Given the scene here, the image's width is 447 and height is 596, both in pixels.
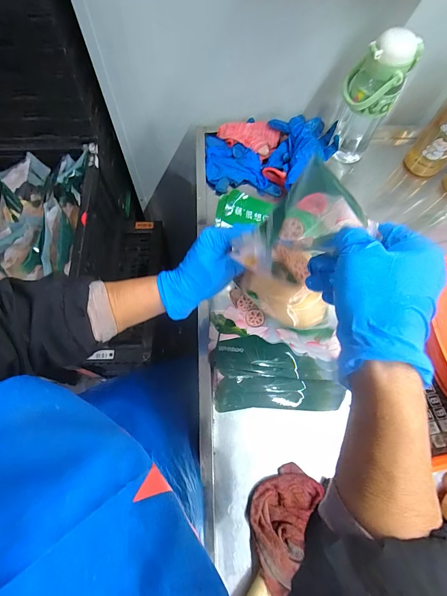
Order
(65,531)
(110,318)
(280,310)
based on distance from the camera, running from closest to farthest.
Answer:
1. (65,531)
2. (110,318)
3. (280,310)

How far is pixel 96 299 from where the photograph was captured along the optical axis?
1.113 feet

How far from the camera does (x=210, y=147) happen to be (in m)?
0.643

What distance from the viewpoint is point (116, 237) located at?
772mm

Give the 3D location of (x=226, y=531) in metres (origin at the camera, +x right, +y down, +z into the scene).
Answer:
(0.004, 0.309, 0.406)

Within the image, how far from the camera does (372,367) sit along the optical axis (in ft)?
0.585

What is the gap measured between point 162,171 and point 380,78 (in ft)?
1.873

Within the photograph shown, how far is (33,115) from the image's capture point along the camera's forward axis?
630 millimetres

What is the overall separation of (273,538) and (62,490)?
33.1cm

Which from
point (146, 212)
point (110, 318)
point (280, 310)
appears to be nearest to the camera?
point (110, 318)

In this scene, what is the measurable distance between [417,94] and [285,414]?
71.5 centimetres

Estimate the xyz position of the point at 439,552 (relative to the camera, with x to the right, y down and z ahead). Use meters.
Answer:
(0.105, 0.124, 0.149)

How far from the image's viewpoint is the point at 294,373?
1.513ft

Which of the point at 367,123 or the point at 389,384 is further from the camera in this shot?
the point at 367,123

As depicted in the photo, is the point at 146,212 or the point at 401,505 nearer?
the point at 401,505

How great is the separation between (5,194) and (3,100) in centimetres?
18.6

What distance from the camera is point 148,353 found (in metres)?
0.717

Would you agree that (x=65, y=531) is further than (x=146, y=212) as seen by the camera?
No

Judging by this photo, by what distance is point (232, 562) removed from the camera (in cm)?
39.3

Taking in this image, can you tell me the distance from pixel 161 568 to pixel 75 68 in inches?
28.77

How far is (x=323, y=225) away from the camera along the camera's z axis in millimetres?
301

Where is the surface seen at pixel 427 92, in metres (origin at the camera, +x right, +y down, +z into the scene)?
(0.430, -0.434, 0.648)

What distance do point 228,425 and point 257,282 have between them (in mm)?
233
